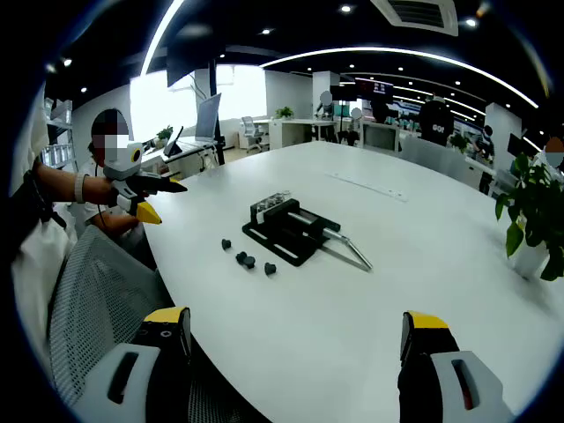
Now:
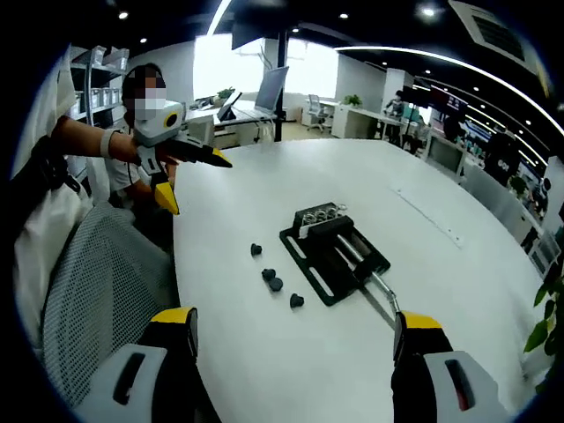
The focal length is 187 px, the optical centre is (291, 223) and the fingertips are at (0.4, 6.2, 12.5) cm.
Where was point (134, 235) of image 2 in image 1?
[121, 252]
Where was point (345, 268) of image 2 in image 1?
[302, 235]
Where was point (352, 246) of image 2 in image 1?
[302, 217]
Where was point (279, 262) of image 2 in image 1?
[247, 247]
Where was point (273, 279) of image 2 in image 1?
[245, 258]
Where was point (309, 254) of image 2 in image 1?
[270, 235]
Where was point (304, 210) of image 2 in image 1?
[256, 203]
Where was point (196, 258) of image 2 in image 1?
[176, 264]
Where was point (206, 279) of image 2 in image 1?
[190, 277]
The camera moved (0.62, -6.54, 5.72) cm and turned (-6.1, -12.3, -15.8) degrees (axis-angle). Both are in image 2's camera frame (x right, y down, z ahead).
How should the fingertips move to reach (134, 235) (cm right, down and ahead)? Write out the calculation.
Match in image 1: (121, 252)
Lens distortion: too large to triangulate
Depth ≈ 20.6 cm
Right of the camera ≈ -23.5 cm
Down from the camera ≈ 1.8 cm
Offset = (right, down, depth) - fingertips = (-23.5, 1.8, 20.6) - (0.4, 6.2, 12.5) = (-23.9, -4.4, 8.1) cm
Would the fingertips close on that exact spot? no
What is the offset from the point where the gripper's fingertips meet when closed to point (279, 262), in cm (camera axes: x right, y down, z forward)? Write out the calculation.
Match in image 1: (247, 247)
Lens distortion: small
Without the rotation = (247, 247) rotated by (6.1, 12.3, 15.8) degrees = (286, 220)
Parallax in y = 220 - 262 = -42 px
Pixels from centre = 220 - 223 = -3 px
Depth = (focal length * move down - pixels from centre * move ahead) / parallax = (187 * (-6.54) - (-3) * 5.72) / (-42) = (-1222.98 - (-17.16)) / (-42) = -1205.82 / (-42) = 28.7 cm
Right of the camera = (x - centre x) * depth / focal length = (279 - 291) * 28.7 / 187 = -1.8 cm
Down from the camera = (y - centre y) * depth / focal length = (262 - 223) * 28.7 / 187 = 6.0 cm
Offset = (right, down, depth) - fingertips = (-1.8, 6.0, 28.7) - (0.4, 6.2, 12.5) = (-2.2, -0.2, 16.2) cm
Would the fingertips close on that exact spot? no
